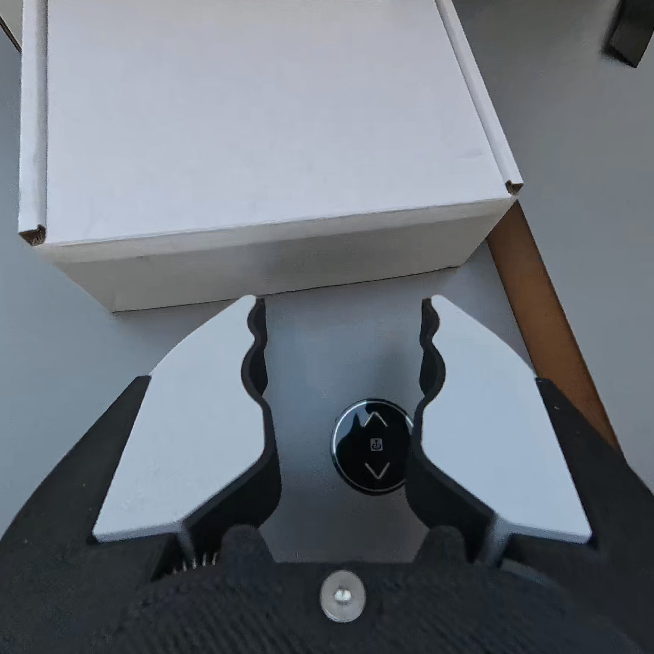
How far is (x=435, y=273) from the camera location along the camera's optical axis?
0.18 m

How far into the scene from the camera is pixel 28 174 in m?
0.12

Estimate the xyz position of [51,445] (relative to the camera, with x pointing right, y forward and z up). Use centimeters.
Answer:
(-9.7, 14.3, -4.1)

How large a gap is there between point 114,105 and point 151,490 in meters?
0.12

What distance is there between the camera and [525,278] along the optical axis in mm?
166

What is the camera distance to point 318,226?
0.12 m

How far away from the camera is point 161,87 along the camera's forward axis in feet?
0.42

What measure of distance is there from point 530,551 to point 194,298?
0.14 m

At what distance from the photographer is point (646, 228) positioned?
0.537 feet

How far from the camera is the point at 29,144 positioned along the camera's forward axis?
0.12 m

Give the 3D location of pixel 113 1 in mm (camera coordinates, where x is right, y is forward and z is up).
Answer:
(-74, 139, 114)

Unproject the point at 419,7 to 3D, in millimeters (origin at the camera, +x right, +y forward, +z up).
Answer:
(38, 155, 129)

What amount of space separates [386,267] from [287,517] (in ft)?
0.34

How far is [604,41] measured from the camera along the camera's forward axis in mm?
202

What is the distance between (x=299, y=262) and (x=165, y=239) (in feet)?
0.15

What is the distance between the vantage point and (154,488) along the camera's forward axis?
68 mm
